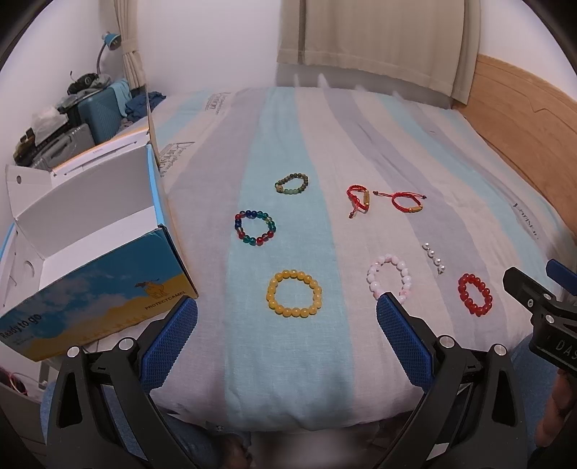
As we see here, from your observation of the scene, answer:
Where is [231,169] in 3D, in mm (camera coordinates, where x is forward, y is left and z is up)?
(447, 119, 145)

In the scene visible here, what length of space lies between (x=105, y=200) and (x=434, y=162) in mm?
831

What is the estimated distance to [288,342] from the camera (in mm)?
216

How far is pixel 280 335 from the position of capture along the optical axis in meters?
0.221

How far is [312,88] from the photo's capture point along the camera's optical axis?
100.3cm

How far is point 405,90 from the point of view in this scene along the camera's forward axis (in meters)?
1.028

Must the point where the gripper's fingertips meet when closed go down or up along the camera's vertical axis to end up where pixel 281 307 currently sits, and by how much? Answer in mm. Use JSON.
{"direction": "down", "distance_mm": 44}

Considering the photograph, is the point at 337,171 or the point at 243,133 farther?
the point at 243,133

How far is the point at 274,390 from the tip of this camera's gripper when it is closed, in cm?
12.7

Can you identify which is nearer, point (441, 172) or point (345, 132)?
point (441, 172)

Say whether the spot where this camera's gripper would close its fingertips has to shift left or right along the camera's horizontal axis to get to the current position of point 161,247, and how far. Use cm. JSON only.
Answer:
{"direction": "left", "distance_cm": 10.9}

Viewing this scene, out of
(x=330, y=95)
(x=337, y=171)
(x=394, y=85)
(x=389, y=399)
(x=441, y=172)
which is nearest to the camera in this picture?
(x=389, y=399)

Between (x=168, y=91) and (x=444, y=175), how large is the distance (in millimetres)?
1440

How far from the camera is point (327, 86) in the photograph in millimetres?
1060

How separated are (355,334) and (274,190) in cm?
27.1

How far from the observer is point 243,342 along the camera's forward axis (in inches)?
8.42

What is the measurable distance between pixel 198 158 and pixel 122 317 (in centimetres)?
41.6

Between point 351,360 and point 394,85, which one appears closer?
point 351,360

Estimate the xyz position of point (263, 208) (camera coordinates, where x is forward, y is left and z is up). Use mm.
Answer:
(354, 38, 46)

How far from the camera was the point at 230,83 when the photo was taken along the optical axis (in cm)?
101.5

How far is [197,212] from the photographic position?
1.126 ft

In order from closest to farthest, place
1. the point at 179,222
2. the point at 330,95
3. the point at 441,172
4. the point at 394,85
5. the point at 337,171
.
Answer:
the point at 179,222 < the point at 337,171 < the point at 441,172 < the point at 330,95 < the point at 394,85

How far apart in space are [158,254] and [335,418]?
0.230m

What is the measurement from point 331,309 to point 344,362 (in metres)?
0.065

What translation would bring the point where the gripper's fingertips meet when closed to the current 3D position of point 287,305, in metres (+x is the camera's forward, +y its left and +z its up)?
(0.115, 0.000, -0.043)

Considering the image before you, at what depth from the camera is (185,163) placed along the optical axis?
473 mm

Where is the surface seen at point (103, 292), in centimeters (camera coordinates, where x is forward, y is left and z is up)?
(15.6, 17.9, -5.4)
